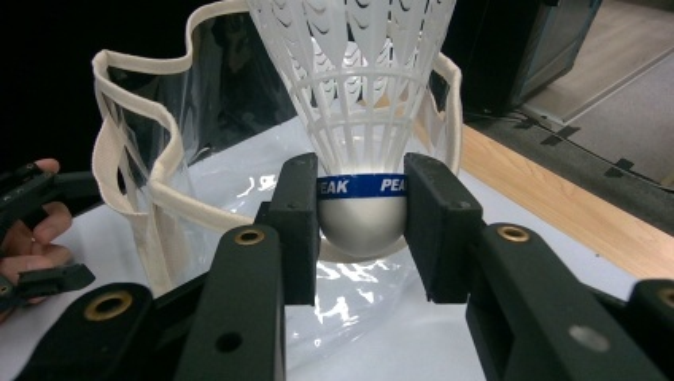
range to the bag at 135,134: 24.4cm
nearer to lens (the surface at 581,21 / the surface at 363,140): the surface at 363,140
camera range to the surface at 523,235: 7.4cm
